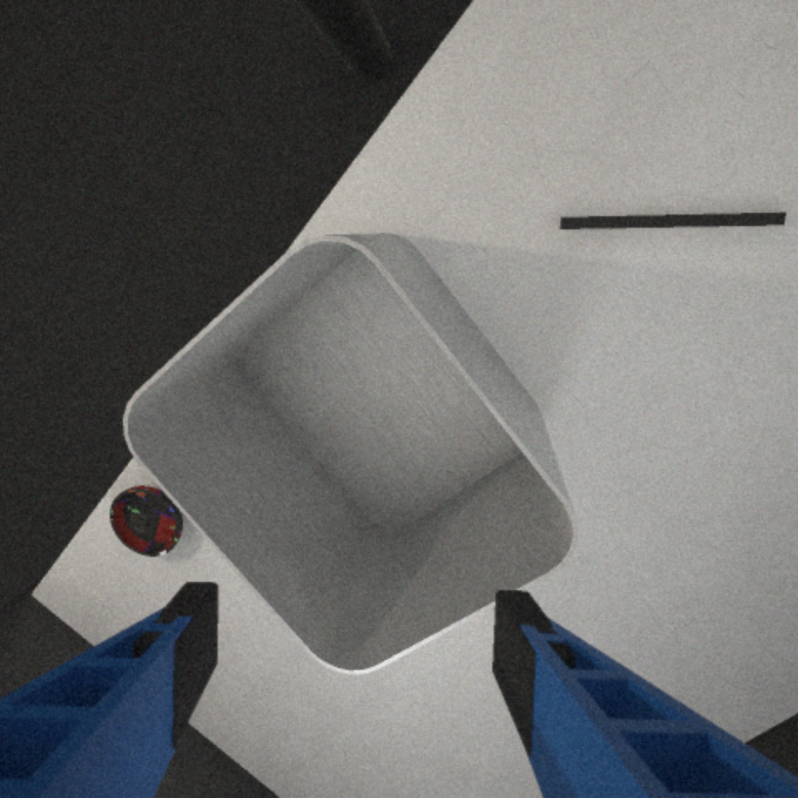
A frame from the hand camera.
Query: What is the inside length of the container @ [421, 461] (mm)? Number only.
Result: 261
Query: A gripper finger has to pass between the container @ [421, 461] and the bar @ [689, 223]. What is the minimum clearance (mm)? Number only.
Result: 110
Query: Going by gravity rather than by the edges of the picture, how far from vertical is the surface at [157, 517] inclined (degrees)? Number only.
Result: 90
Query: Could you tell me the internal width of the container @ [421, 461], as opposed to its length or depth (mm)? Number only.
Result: 220
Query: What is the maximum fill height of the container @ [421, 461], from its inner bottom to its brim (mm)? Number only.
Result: 210
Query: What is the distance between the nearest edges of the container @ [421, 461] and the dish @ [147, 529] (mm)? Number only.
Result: 169
